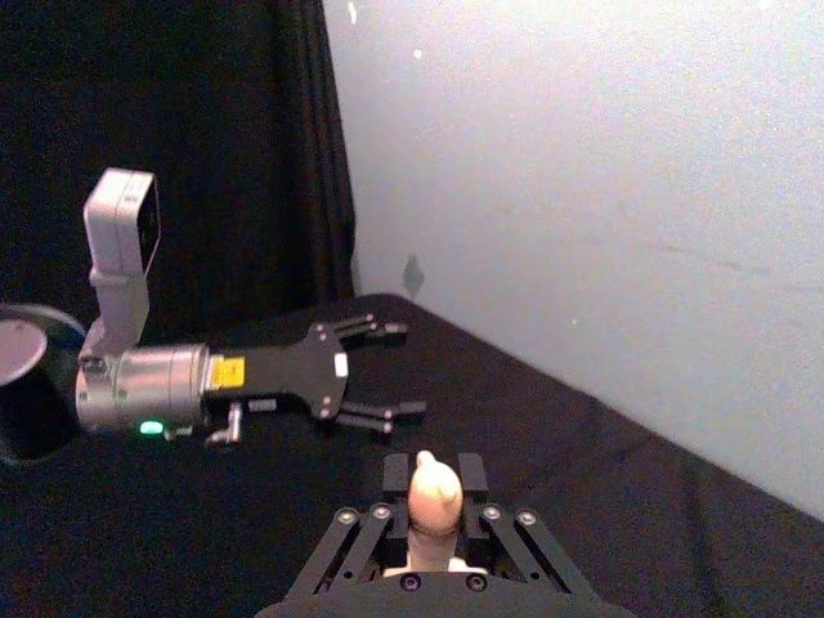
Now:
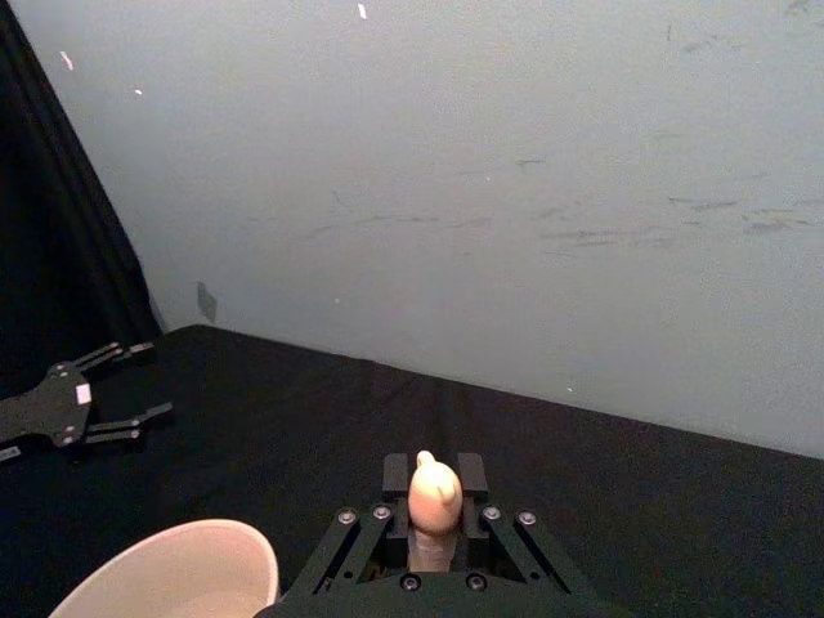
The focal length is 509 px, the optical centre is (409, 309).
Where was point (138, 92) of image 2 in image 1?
[415, 54]
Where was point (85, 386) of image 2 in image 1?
[342, 357]
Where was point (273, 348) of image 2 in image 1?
[478, 346]
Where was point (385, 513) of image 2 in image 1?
on the gripper
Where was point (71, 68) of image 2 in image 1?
[353, 21]
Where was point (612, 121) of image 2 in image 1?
out of view
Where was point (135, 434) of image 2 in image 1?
[387, 428]
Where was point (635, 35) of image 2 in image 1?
out of view
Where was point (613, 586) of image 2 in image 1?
out of view
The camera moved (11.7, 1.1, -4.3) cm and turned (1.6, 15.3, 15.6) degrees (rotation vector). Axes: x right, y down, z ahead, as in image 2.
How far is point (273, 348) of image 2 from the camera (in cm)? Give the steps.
Same point in image 1: (478, 346)
Lens distortion: small
Without the rotation = (478, 346) rotated by (-1.6, -15.3, -15.6) degrees = (352, 359)
Disparity in x = 352 − 273 = 79 px
Pixels from centre = 352 − 409 = -57 px
Depth = (focal length × move right − pixels from centre × move ahead) ÷ disparity = (509 × 11.7 − (-57) × (-4.3)) ÷ 79 = (5955.3 − 245.1) ÷ 79 = 5710.2 ÷ 79 = 72.3 cm
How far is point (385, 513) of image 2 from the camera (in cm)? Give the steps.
Same point in image 1: it moves with the camera, so can't triangulate
Depth by eye ≈ 13.6 cm
